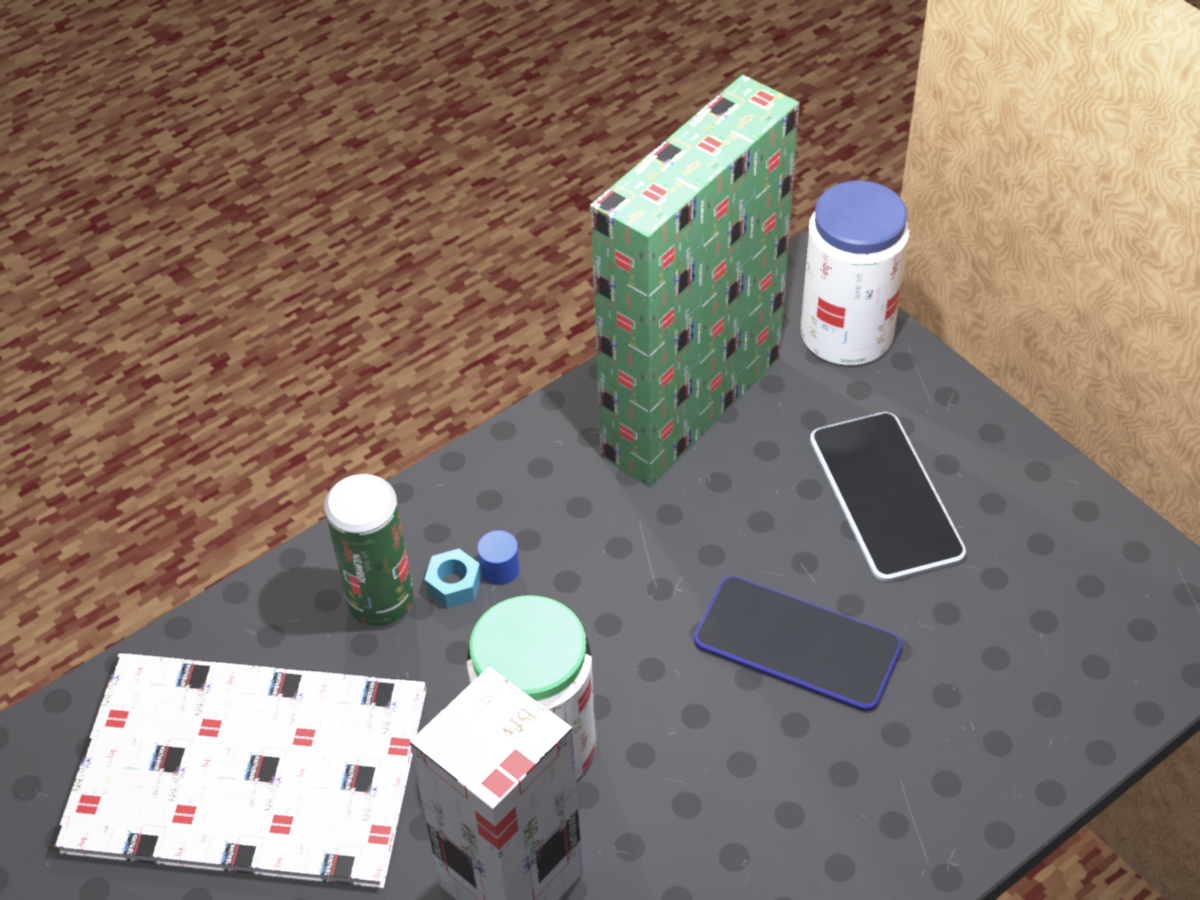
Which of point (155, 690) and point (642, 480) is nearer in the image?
point (155, 690)

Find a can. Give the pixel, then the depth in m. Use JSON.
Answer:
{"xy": [370, 549], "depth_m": 1.343}

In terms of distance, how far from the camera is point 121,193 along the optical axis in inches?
112.55

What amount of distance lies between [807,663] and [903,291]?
0.607 metres

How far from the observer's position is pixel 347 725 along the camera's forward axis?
1358 millimetres

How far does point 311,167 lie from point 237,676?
163.2 cm

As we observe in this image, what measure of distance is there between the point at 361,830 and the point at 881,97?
196.2cm

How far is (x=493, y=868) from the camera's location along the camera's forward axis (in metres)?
1.174

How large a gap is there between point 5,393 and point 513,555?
4.655ft

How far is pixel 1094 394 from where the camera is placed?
5.588 ft

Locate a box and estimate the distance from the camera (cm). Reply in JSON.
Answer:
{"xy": [692, 276], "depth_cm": 137.1}

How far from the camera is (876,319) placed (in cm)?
154.0

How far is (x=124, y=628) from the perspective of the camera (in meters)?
2.340

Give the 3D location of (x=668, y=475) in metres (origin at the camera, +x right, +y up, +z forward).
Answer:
(0.057, -0.021, 1.515)

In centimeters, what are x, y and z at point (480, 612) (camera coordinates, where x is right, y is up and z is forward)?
(-9.4, -12.8, 143.3)

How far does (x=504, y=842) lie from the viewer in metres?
1.142

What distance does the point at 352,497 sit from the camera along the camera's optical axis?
1339 millimetres

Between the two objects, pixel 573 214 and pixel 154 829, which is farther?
pixel 573 214

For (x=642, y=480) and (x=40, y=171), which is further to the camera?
(x=40, y=171)
